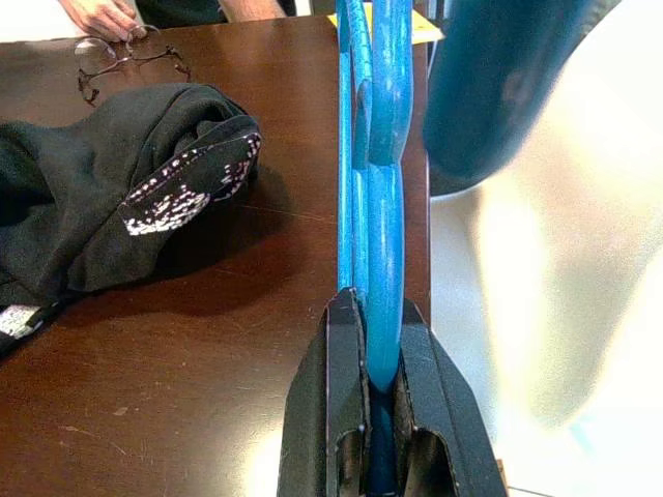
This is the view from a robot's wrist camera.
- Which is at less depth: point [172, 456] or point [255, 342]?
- point [172, 456]
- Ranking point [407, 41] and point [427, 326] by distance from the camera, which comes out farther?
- point [427, 326]
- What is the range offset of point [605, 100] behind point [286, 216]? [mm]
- 100 millimetres
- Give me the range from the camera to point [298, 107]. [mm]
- 398 millimetres
